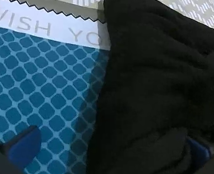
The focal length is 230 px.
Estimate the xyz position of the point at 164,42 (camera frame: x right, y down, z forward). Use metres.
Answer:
(0.049, -0.037, 0.190)

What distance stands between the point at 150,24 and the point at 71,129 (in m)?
0.117

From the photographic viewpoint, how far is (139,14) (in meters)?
0.217

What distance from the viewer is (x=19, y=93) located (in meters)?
0.161

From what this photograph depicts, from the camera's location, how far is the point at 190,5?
347 millimetres

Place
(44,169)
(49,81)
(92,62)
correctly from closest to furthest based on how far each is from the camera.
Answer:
(44,169) < (49,81) < (92,62)

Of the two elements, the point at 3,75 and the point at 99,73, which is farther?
the point at 99,73

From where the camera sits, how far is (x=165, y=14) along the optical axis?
23.3 centimetres

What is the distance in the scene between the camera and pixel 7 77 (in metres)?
0.164

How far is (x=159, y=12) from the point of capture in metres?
0.231

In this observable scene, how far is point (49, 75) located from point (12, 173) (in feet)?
0.380

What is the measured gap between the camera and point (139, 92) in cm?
15.6

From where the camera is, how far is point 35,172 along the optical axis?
138 millimetres

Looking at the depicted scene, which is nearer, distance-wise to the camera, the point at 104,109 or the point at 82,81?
the point at 104,109

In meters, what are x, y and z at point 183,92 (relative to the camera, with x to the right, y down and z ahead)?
(0.056, 0.004, 0.165)

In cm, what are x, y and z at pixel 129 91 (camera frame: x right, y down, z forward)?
(1.5, 0.3, 15.7)

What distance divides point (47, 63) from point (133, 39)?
73mm

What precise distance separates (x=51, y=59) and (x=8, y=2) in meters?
0.078

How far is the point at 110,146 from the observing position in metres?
0.136

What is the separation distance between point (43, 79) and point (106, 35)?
88 mm

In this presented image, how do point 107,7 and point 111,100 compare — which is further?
point 107,7

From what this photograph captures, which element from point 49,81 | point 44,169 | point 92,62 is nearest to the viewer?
point 44,169

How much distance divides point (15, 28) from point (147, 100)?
129mm
